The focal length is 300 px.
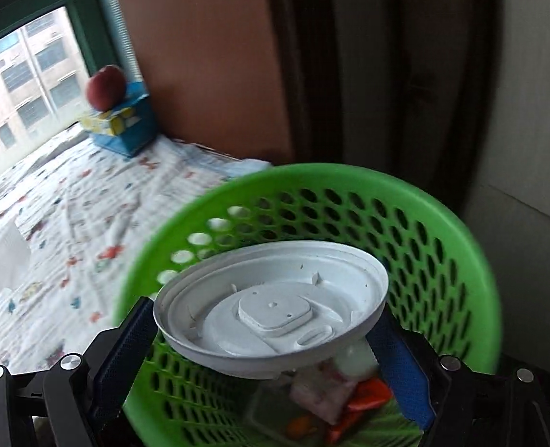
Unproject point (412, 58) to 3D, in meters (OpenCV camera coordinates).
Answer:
(0.245, -0.287, 0.422)

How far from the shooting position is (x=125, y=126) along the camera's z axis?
441 millimetres

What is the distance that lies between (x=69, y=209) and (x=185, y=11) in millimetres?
350

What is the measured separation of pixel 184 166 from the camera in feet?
1.324

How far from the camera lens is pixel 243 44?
258 millimetres

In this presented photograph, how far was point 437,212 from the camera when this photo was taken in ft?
0.702

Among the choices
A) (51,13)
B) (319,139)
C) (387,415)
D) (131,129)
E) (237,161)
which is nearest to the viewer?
(387,415)

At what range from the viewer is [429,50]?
39.2cm

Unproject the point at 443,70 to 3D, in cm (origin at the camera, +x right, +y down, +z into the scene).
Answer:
(29.5, -26.2, 40.3)

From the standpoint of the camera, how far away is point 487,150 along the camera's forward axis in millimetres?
358

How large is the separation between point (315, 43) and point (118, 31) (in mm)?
755

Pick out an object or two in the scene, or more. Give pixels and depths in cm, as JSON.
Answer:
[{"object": "scraps", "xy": [344, 396], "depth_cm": 27.6}]

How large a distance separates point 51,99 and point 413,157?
981 mm

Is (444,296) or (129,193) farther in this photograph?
(129,193)

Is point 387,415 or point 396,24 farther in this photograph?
point 396,24

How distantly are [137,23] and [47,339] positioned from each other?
0.434m

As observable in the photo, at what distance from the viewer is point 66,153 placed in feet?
1.973

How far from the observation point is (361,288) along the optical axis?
118 millimetres
